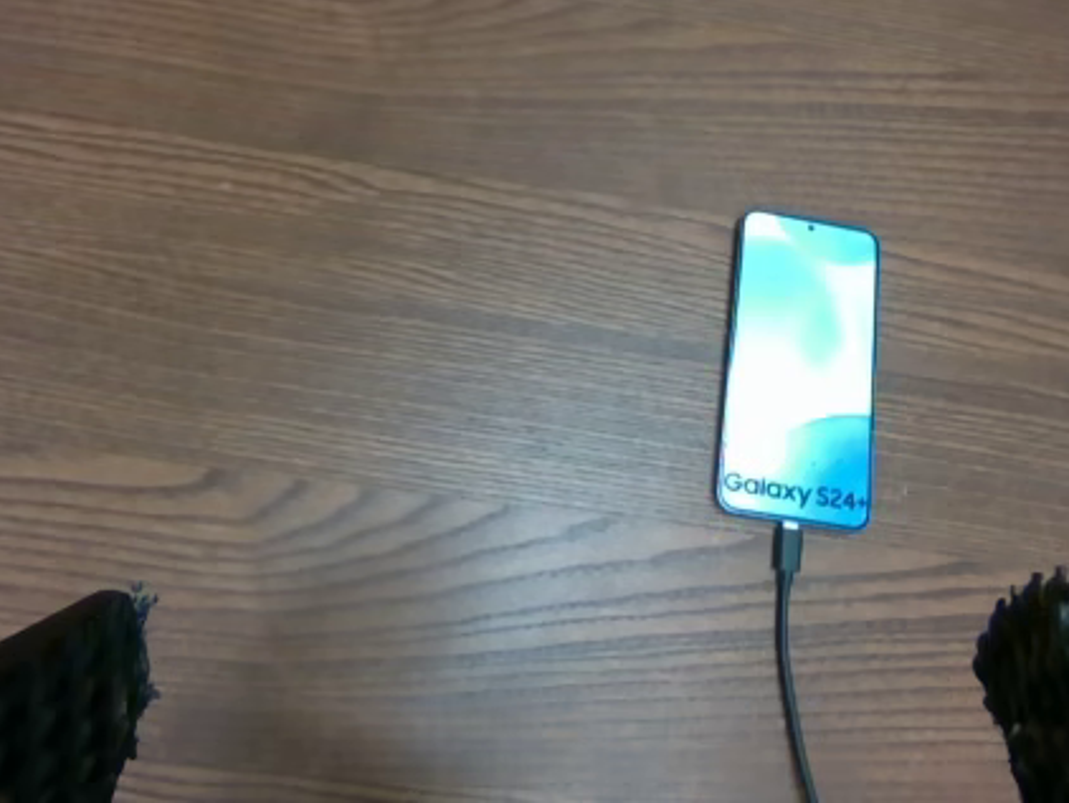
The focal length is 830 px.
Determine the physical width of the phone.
7.5 cm

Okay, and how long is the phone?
15.6 cm

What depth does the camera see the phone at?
40.9 cm

